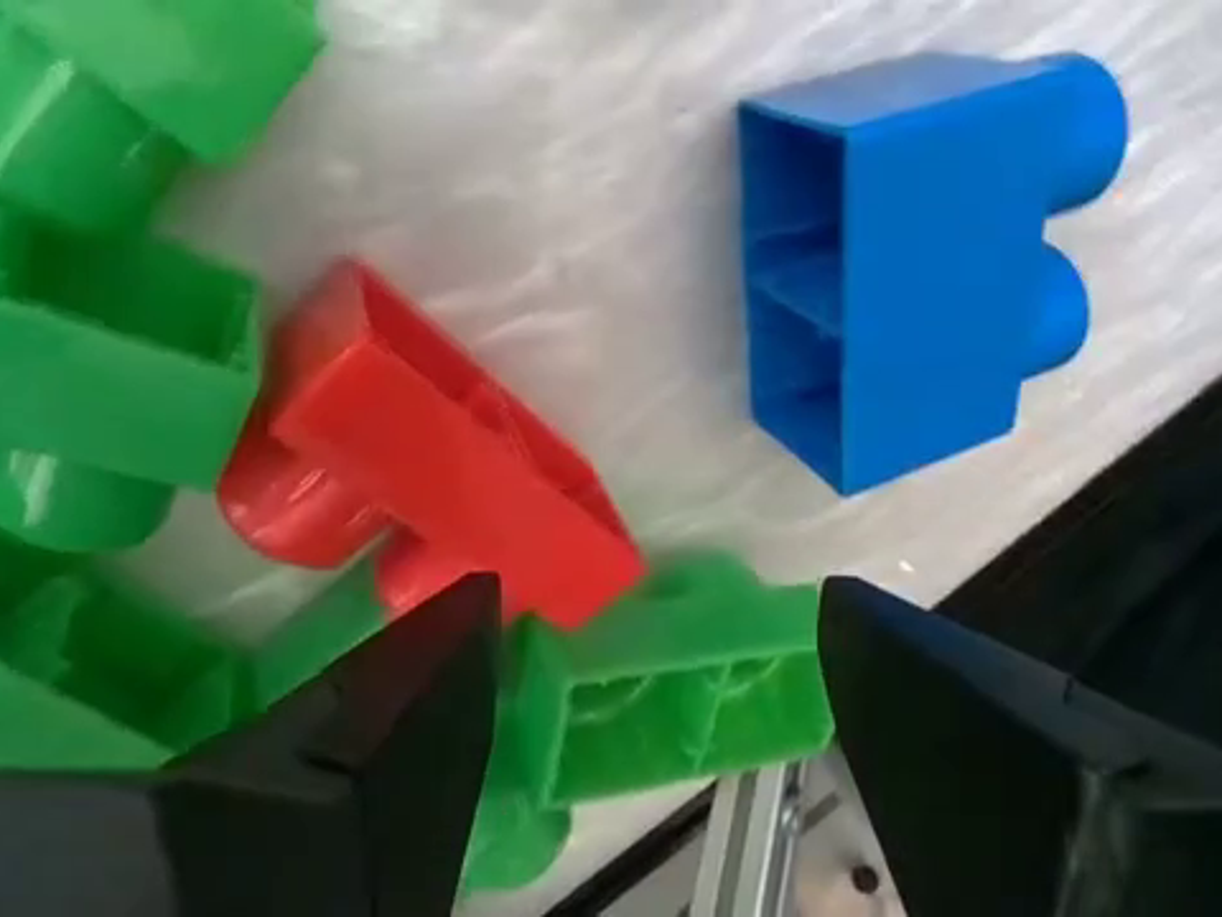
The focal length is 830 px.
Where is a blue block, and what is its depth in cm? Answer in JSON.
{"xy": [922, 255], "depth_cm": 12.5}
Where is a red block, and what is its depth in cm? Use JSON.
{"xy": [421, 472], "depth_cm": 12.0}
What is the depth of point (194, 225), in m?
0.120
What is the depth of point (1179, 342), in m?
0.208
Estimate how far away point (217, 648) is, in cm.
15.1
